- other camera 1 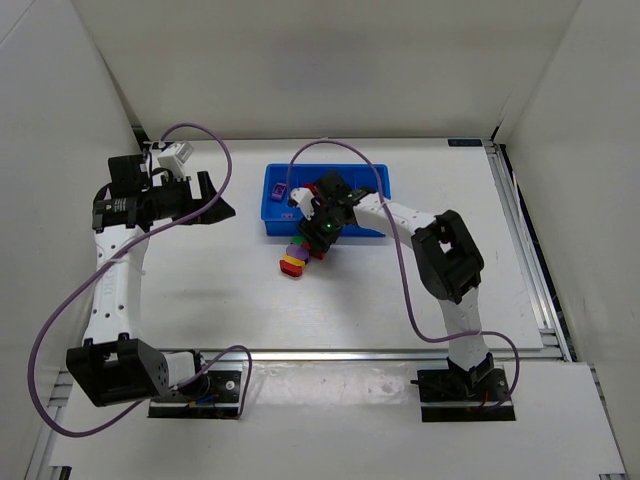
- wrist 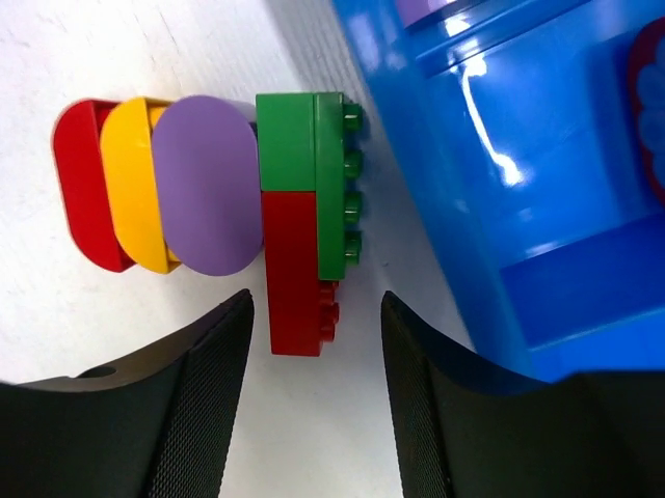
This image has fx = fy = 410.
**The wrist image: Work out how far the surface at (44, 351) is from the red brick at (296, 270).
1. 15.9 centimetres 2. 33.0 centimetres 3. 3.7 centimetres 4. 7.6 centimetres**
1. 15.9 centimetres

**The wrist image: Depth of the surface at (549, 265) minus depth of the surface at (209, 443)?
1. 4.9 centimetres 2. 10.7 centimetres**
1. 4.9 centimetres

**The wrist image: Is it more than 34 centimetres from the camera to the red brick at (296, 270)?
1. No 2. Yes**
1. No

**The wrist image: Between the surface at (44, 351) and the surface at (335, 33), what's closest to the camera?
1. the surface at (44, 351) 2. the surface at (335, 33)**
2. the surface at (335, 33)

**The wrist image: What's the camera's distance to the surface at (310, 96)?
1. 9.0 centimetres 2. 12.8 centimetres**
2. 12.8 centimetres

